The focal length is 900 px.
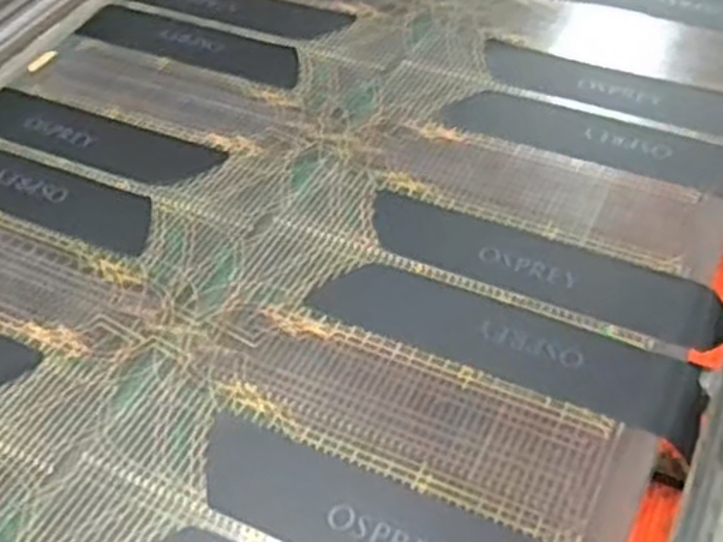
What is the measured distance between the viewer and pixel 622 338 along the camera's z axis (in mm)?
1006

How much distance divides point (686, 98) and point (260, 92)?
63.0 centimetres

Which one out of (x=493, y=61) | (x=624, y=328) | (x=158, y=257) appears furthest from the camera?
(x=493, y=61)

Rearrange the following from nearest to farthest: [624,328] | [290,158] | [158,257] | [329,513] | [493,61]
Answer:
1. [329,513]
2. [624,328]
3. [158,257]
4. [290,158]
5. [493,61]

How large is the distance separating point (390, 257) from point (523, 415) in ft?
0.856

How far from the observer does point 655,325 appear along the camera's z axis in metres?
1.033

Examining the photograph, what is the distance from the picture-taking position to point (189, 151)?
4.185ft

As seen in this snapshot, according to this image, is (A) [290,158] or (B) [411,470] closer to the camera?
(B) [411,470]

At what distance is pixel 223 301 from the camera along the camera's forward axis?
1.083 metres

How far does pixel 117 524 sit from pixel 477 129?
2.423ft

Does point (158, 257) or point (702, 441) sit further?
point (158, 257)

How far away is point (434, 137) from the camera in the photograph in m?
1.268

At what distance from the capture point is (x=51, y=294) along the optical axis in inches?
43.45

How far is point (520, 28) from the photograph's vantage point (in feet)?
4.752

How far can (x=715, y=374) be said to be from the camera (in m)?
1.005

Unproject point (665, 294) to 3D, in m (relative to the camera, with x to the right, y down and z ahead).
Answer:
(0.353, 0.027, 1.038)

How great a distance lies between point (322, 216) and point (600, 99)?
47.4 cm

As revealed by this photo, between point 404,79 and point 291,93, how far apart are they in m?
0.172

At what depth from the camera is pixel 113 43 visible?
4.840 feet

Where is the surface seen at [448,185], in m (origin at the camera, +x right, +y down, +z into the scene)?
(0.117, -0.115, 1.209)

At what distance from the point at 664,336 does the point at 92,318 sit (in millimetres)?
670

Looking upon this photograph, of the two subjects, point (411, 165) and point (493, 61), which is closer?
point (411, 165)

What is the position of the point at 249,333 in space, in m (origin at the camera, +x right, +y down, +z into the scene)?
(-0.130, 0.073, 1.046)
